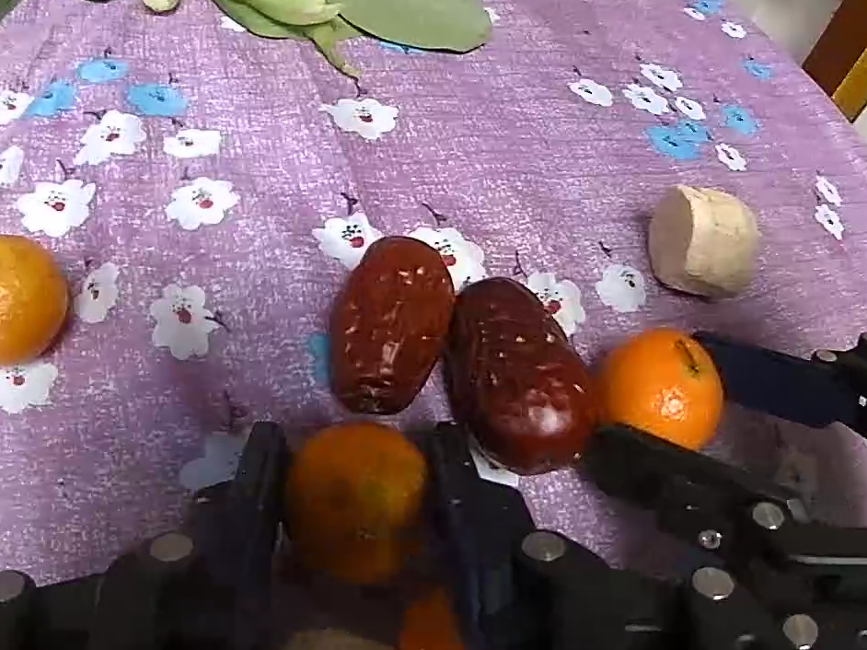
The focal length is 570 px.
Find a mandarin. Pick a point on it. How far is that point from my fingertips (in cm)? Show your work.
Where the fingertips would meet: at (356, 439), depth ≈ 13.1 cm
Mandarin: at (354, 500), depth ≈ 10.0 cm
Forward = object depth − fingertip depth = 10.0 − 13.1 = -3.1 cm
Right of the fingertips ≈ 0.0 cm
Down from the fingertips ≈ 0.4 cm
Distance = √(forward² + right² + down²) = √((-3.1)² + 0.0² + 0.4²) = 3.1 cm
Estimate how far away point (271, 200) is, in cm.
16.7
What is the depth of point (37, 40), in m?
0.200
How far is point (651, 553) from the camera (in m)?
0.125
